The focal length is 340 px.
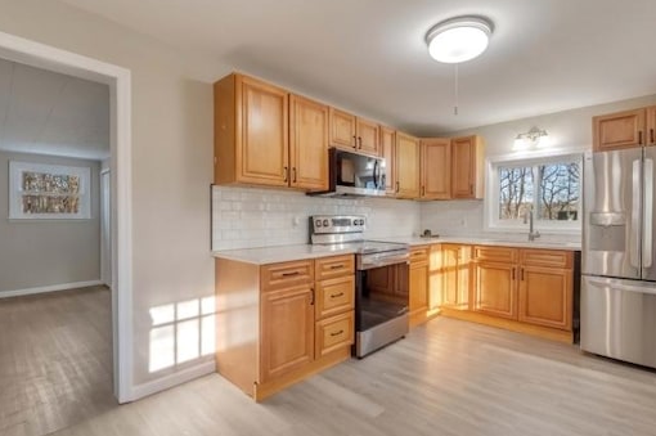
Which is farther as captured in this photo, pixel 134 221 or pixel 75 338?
pixel 75 338

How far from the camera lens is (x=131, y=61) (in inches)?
91.5

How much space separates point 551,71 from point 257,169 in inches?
99.7

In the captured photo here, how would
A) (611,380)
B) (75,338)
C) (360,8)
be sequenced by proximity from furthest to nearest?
(75,338) → (611,380) → (360,8)

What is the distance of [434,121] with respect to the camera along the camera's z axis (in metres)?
4.33

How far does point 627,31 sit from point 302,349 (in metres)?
3.07

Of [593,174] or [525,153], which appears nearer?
[593,174]

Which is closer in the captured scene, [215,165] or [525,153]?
[215,165]

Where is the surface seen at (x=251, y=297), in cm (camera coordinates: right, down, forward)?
(-52, 55, 231)

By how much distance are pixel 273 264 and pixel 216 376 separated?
1.08 m

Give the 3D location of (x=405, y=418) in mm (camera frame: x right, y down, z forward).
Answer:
(475, 1218, 1990)

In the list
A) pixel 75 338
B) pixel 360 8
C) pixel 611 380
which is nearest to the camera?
pixel 360 8

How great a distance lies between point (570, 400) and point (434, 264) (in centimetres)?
191

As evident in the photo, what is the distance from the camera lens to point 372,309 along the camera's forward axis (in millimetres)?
2989

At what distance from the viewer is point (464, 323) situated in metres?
3.77

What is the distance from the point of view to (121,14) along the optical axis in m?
2.17

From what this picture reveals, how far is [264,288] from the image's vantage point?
2.27 metres

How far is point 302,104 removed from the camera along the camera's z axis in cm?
291

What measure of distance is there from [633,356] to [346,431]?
247 centimetres

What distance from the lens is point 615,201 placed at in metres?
2.67

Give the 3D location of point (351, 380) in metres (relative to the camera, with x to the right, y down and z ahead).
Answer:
(0.18, 1.22, 2.50)

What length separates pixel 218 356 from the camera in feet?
8.74

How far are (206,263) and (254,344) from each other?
784 mm
